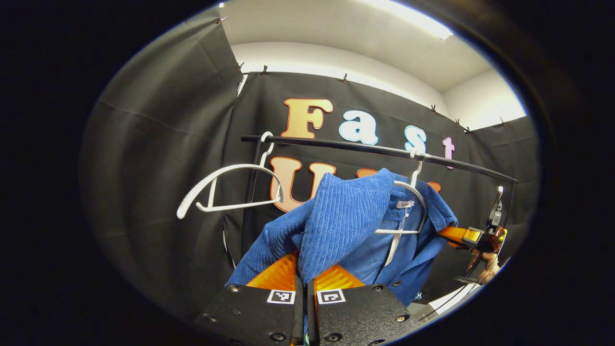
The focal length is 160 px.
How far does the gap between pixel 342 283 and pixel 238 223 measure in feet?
2.63

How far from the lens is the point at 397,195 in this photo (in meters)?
0.26

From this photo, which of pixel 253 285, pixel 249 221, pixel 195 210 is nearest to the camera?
pixel 253 285

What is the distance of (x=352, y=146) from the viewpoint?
11.48 inches

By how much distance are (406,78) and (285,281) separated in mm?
1548

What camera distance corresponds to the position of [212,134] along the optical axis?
620 mm

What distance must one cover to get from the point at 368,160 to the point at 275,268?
742mm

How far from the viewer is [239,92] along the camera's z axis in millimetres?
785

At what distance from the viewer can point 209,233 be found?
2.026 ft

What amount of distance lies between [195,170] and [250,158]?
30.1cm

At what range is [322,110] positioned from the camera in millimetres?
769

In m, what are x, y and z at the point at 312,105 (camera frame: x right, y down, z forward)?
(0.027, -0.435, 0.767)

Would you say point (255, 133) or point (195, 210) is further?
point (255, 133)

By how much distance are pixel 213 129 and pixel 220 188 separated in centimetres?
34.9

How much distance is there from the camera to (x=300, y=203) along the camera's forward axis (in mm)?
709

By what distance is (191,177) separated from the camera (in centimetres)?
51.2

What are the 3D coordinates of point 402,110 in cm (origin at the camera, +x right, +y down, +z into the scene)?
(63.0, -49.0, 78.7)

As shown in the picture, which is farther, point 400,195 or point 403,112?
point 403,112

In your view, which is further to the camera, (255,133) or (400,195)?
(255,133)

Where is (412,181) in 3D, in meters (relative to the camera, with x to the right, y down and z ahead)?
(0.207, 0.013, 0.252)

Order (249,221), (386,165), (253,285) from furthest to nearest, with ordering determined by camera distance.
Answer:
(386,165), (249,221), (253,285)

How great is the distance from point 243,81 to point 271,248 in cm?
113.2

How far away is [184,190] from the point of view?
47.1 cm
